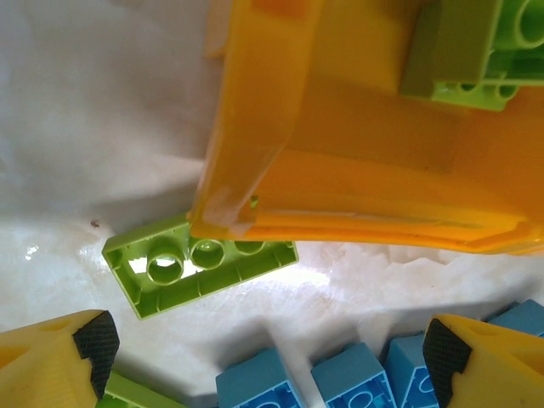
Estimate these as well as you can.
1. How far apart, point to point, are the point at [32, 330] and the point at [254, 184]? Give it in centimetres. Return JSON.
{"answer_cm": 6.3}
2. 10 cm: is the point at [496, 343] farther than that from the camera? Return JSON.
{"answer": false}
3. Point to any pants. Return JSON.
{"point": null}
4. Does this frame include the upturned lime lego? Return JSON.
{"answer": true}
